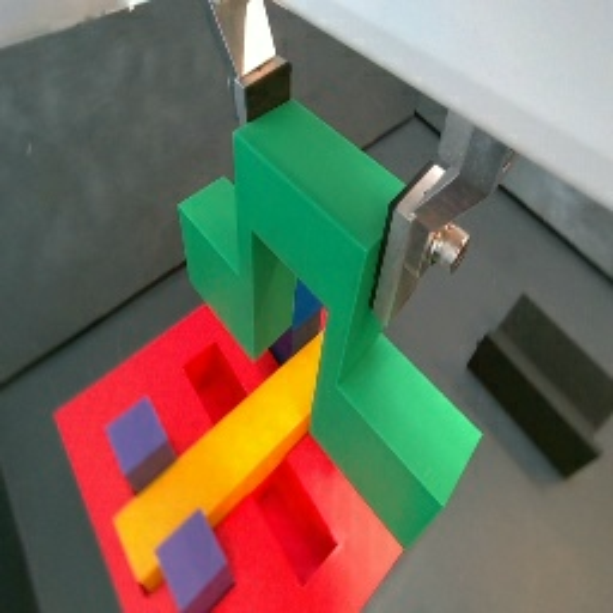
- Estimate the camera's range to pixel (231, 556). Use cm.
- ~26.2 cm.
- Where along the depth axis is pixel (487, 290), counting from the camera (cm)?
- ~46.1 cm.
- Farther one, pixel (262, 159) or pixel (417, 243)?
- Pixel (262, 159).
